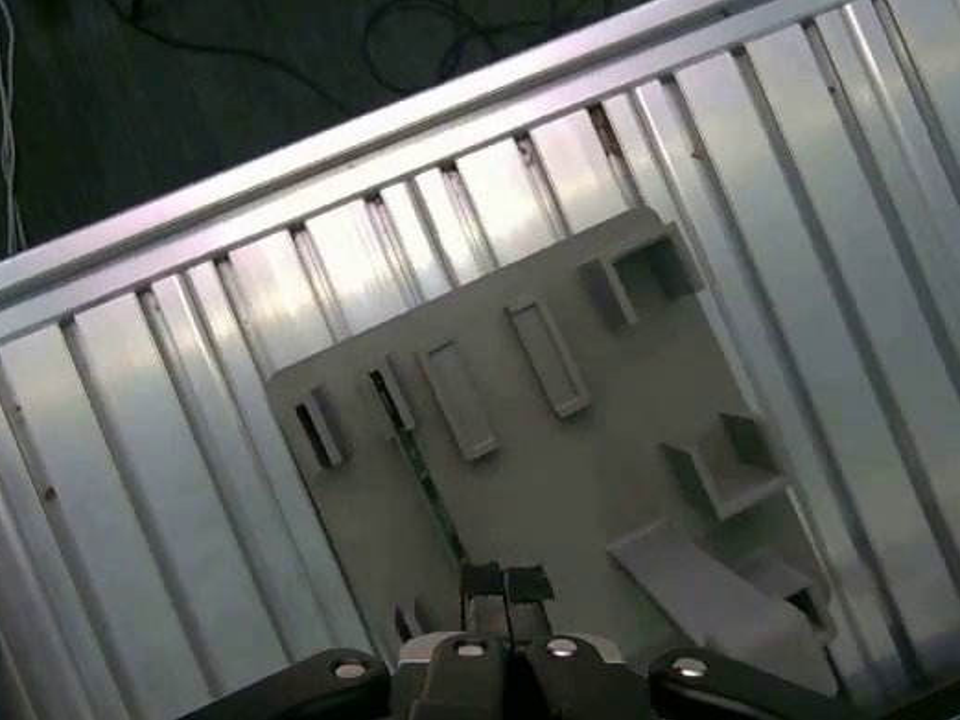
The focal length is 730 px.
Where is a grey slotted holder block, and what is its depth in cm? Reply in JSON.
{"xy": [538, 382], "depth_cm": 34.8}
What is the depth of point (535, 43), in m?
1.21
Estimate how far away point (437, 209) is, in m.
0.36
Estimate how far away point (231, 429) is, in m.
0.35
